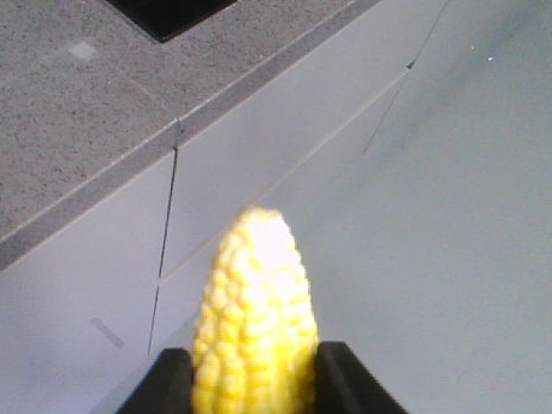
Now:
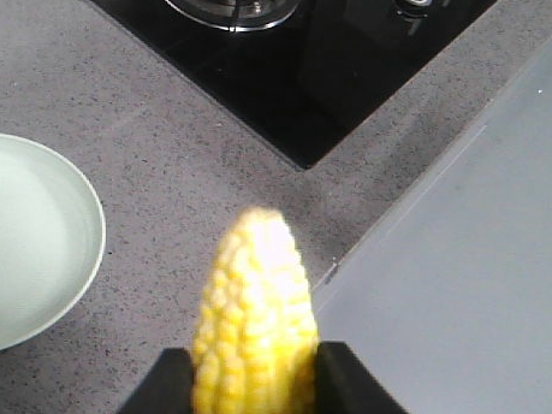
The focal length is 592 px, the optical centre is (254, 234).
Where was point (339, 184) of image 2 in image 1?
[185, 51]
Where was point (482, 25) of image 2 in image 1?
out of view
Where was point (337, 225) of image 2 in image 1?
[175, 82]
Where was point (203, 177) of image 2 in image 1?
[55, 38]
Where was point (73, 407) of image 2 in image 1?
out of view
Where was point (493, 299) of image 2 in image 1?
[429, 246]
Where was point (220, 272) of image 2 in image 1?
moved
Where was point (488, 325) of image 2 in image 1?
[423, 270]
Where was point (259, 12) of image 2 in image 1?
out of view
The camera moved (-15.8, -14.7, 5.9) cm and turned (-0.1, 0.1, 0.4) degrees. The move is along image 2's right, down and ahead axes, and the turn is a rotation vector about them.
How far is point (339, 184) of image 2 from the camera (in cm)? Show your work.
Match in image 1: (185, 51)
Lens distortion: small
Without the rotation = (185, 51) rotated by (0.1, -0.1, -0.4) degrees = (183, 50)
Parallax in x = 183 − 339 = -156 px
Pixels from centre = 183 − 254 = -71 px
Depth = (focal length × move right − pixels from centre × move ahead) ÷ parallax = (592 × (-15.8) − (-71) × 5.9) ÷ (-156) = (-9353.6 − (-418.9)) ÷ (-156) = -8934.7 ÷ (-156) = 57.3 cm
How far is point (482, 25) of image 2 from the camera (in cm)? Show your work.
Match in image 1: out of view, so can't triangulate
Depth ≈ 73.4 cm
